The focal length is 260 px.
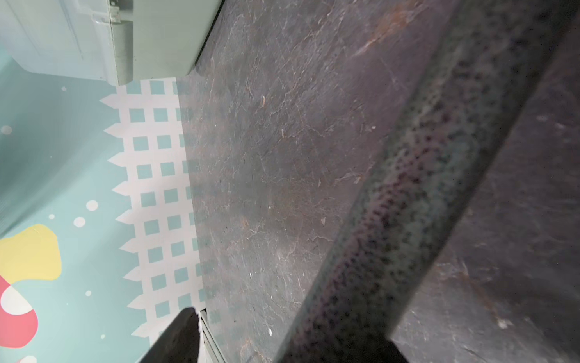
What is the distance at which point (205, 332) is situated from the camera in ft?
2.002

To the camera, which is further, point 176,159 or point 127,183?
point 176,159

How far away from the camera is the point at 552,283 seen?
89 mm

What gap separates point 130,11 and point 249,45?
113mm

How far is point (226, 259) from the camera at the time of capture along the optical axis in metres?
0.393

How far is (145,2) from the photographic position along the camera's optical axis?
0.742 ft

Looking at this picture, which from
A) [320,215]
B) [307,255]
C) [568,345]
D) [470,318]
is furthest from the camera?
[307,255]

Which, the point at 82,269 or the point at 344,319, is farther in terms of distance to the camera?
the point at 82,269

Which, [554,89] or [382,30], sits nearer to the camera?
[554,89]

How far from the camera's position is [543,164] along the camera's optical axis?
0.282 ft

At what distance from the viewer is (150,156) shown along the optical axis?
0.582 meters

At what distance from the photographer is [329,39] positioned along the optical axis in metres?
0.153

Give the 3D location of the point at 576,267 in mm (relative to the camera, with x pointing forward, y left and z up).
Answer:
(84, -84, -23)

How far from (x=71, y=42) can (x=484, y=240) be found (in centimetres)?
39.4

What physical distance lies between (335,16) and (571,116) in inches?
4.35

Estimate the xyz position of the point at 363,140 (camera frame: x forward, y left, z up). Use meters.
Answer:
(0.143, -0.039, 0.021)

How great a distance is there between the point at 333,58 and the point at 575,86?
101 millimetres

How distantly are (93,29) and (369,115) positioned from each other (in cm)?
28.3

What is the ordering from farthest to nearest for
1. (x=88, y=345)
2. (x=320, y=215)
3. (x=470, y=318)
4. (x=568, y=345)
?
(x=88, y=345) > (x=320, y=215) > (x=470, y=318) > (x=568, y=345)

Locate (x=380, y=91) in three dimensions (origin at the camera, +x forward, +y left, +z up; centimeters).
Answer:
(13.0, -4.3, 4.1)

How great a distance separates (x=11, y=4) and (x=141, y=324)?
1.879 ft

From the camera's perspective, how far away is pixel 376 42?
0.128 m

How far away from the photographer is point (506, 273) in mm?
98
